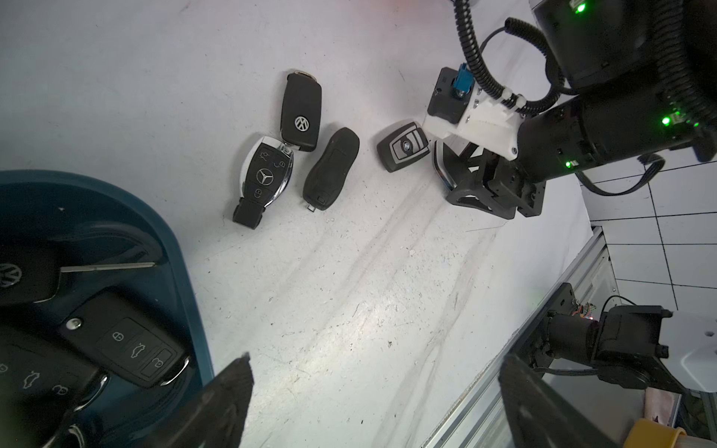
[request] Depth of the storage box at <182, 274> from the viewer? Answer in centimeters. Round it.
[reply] 13 centimeters
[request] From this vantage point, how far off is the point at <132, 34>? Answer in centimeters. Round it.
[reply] 18 centimeters
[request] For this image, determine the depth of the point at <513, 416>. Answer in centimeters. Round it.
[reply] 8 centimeters
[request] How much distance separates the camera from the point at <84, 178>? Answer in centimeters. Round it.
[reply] 12 centimeters
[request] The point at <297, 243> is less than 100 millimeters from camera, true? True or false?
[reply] false
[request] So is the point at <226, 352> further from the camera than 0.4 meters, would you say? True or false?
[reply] false
